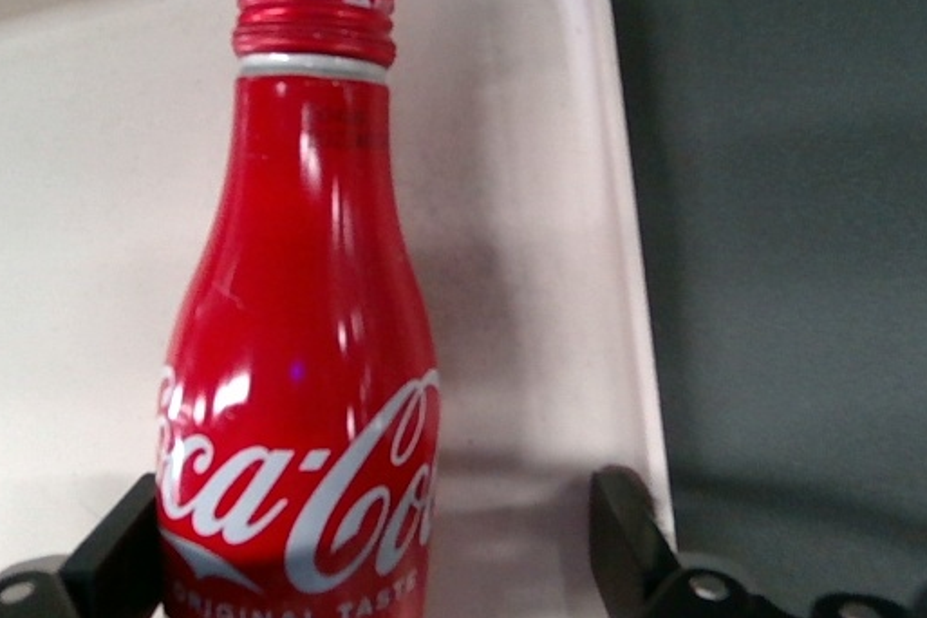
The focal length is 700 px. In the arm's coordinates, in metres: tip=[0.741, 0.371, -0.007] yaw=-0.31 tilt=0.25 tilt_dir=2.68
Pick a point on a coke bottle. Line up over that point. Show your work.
Coke bottle: at (308, 391)
Spot straight below the gripper: (378, 485)
Gap right in the image ≈ 0.002 m
Gap up in the image ≈ 0.034 m
Image right, in the arm's axes = (cos(yaw), sin(yaw)) = (cos(-0.31), sin(-0.31)) = (0.952, -0.305)
Image up, in the arm's axes = (-sin(yaw), cos(yaw)) = (0.305, 0.952)
Move = gap right * image right + gap up * image up = 0.002 * (0.952, -0.305) + 0.034 * (0.305, 0.952) = (0.012, 0.032) m
New position = tip + move = (0.741, 0.371) + (0.012, 0.032) = (0.753, 0.403) m
Distance to move = sqrt(0.012^2 + 0.032^2) = 0.034 m
Lined up before the move (within 0.02 m)? 0.034 >= 0.02, so no
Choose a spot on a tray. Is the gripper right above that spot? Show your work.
Tray: at (0, 212)
Spot straight below the gripper: (378, 485)
Gap right in the image ≈ -0.112 m
Gap up in the image ≈ 0.062 m
Image right, in the arm's axes = (cos(yaw), sin(yaw)) = (cos(-0.31), sin(-0.31)) = (0.952, -0.305)
Image up, in the arm's axes = (-sin(yaw), cos(yaw)) = (0.305, 0.952)
Move = gap right * image right + gap up * image up = -0.112 * (0.952, -0.305) + 0.062 * (0.305, 0.952) = (-0.088, 0.093) m
New position = tip + move = (0.741, 0.371) + (-0.088, 0.093) = (0.653, 0.464) m
Distance to move = sqrt((-0.088)^2 + 0.093^2) = 0.128 m
Lined up (within 0.02 m)? 0.128 >= 0.02, so no
